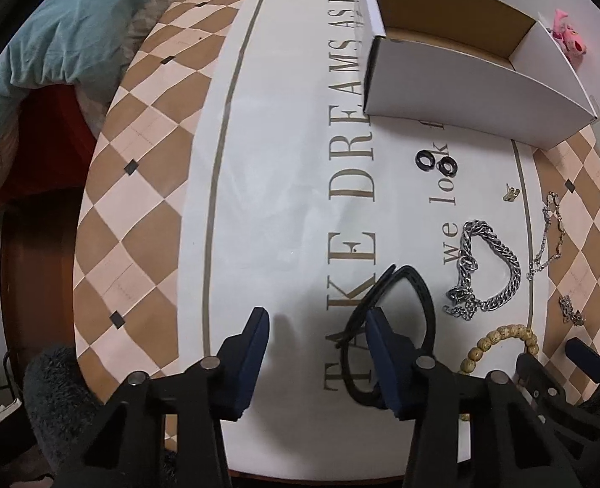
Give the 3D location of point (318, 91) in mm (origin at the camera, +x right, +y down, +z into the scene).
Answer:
(12, -110, 163)

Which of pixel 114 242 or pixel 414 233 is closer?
pixel 414 233

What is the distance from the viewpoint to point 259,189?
0.16m

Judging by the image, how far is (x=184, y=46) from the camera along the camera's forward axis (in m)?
0.19

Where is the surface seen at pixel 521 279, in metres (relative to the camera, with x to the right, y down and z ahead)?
(0.156, 0.025, 0.131)

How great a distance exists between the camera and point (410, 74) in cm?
11.0

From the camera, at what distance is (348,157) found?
0.15 meters

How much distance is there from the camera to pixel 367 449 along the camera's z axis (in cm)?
12.8

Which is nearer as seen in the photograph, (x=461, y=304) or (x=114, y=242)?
(x=461, y=304)

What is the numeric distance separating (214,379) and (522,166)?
24.0 centimetres

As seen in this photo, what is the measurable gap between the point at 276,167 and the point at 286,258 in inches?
2.26

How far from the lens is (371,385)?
135 millimetres

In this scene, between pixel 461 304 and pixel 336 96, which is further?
pixel 336 96

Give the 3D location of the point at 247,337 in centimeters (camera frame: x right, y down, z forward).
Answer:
(-2.1, 3.6, 9.5)

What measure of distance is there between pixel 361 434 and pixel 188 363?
12.3 centimetres

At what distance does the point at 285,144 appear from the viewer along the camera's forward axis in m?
0.16

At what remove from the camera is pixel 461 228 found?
5.56 inches

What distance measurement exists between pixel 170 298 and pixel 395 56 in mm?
195

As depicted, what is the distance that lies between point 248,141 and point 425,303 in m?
0.15

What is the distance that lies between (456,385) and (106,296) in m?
0.23

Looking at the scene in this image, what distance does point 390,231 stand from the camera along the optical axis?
0.479 feet
